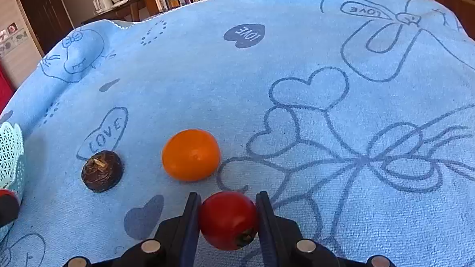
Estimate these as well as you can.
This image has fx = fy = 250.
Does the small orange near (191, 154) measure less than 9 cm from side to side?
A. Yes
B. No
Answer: A
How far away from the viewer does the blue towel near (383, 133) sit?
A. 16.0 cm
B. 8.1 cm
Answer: A
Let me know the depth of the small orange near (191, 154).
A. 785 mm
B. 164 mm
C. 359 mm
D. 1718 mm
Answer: B
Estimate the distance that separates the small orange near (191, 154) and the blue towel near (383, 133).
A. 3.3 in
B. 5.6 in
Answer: B
